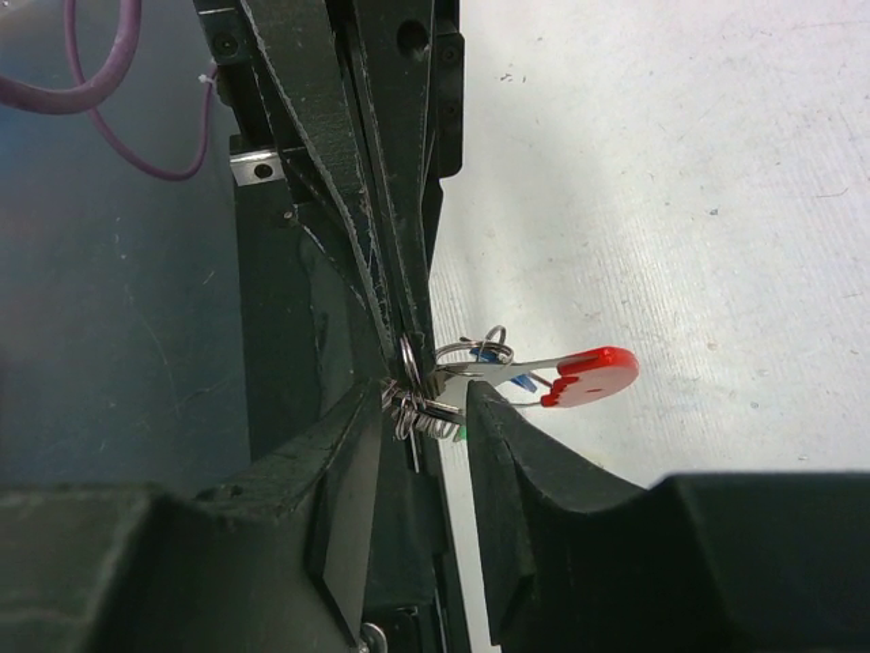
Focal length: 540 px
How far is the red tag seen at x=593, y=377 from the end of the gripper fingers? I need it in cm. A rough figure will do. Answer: roughly 6 cm
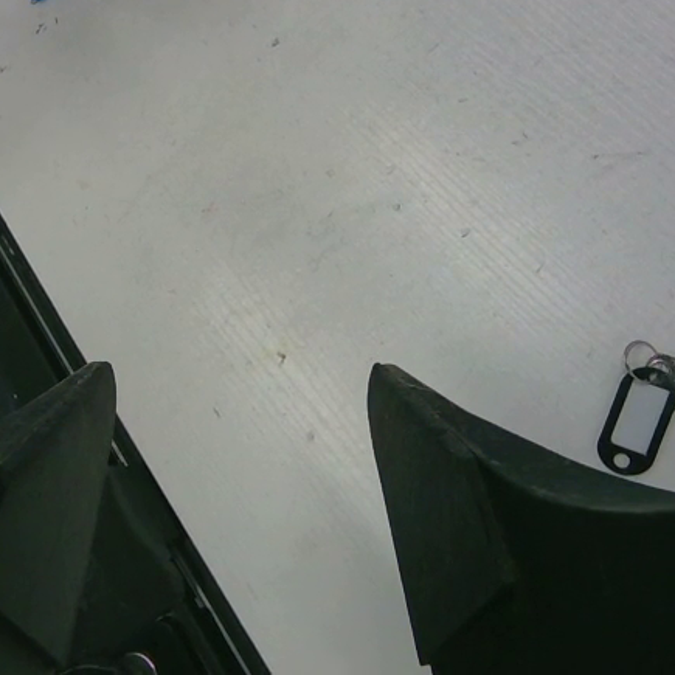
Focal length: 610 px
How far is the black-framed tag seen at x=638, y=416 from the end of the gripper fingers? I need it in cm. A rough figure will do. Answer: roughly 21 cm
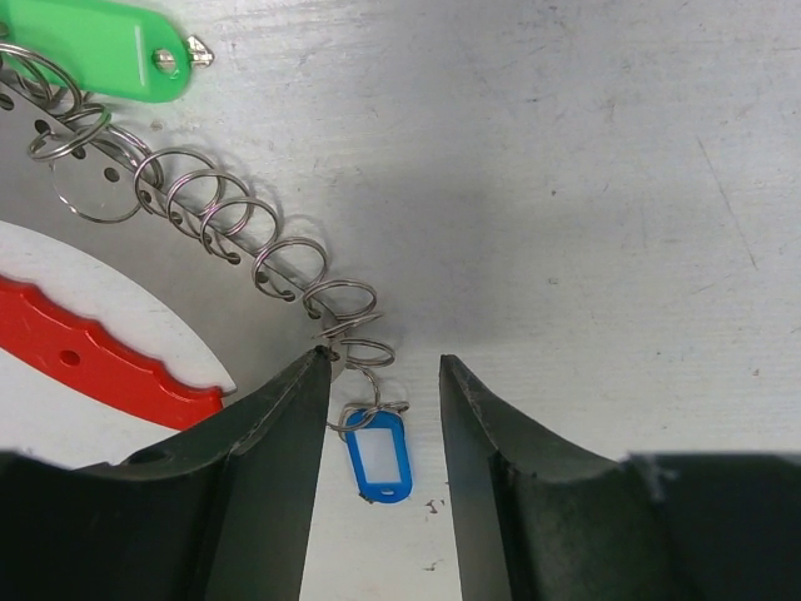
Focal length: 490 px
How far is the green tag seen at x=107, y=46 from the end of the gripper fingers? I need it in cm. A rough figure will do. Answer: roughly 11 cm
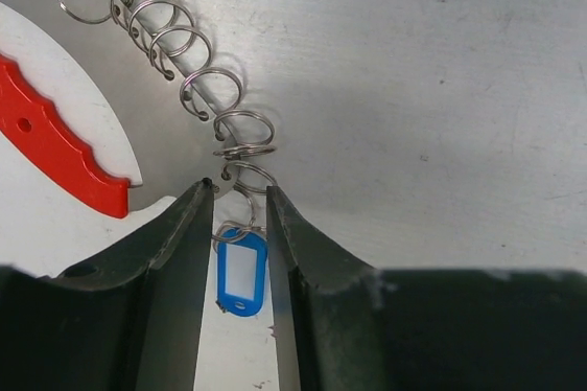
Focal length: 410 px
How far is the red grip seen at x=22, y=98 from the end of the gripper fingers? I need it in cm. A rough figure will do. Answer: roughly 10 cm
